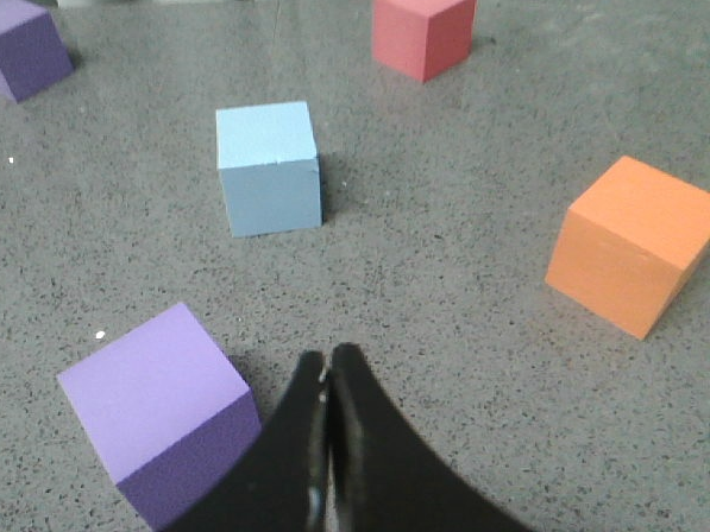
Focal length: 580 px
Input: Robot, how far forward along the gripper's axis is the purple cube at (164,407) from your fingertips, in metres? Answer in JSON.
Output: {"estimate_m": 0.100}
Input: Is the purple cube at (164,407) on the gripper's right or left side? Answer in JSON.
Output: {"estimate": "left"}
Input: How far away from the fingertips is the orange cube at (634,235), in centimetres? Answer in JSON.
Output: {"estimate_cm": 22.9}
